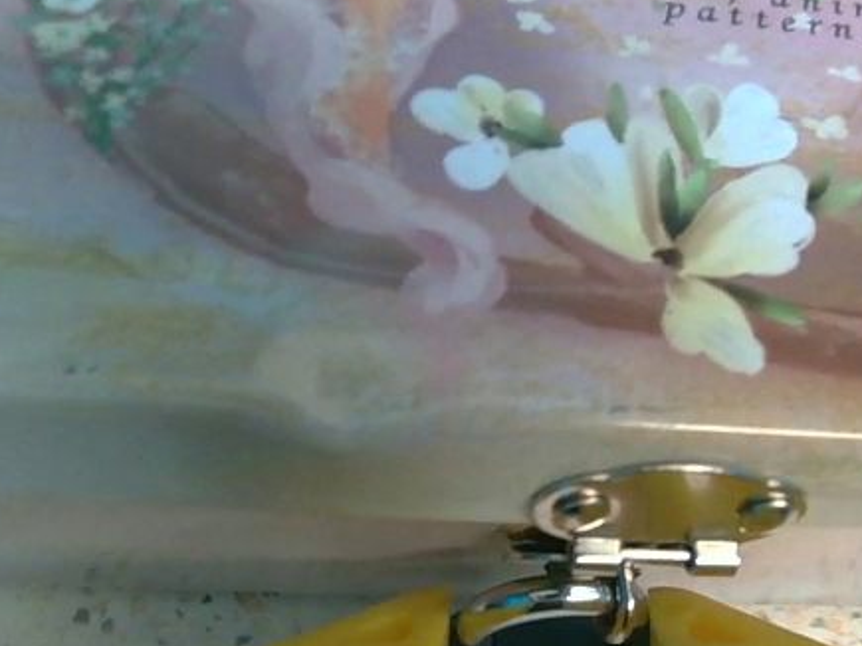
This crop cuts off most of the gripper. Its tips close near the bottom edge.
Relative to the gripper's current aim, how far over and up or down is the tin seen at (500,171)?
Left: 5 mm, up: 56 mm.
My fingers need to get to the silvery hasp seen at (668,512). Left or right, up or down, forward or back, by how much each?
Right: 10 mm, up: 29 mm, back: 13 mm.
